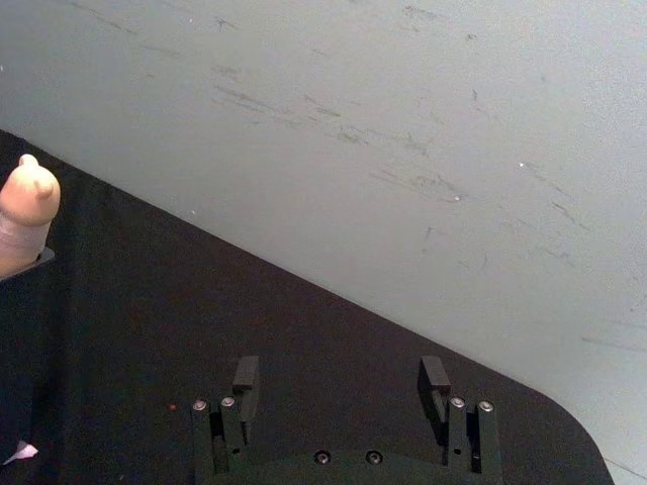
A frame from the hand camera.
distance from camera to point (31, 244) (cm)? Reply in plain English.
About 14.7 centimeters.
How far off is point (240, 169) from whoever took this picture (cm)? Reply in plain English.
Depth: 43.7 centimeters.
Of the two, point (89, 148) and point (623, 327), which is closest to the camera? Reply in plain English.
That would be point (623, 327).
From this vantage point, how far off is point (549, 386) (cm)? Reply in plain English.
The camera is 43.0 centimeters from point (549, 386).
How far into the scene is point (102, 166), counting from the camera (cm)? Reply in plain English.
Approximately 48.5 centimeters.
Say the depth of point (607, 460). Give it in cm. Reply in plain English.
Close to 44.2 centimeters.
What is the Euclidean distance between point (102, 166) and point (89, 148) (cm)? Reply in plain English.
I'd say 2.6 centimeters.
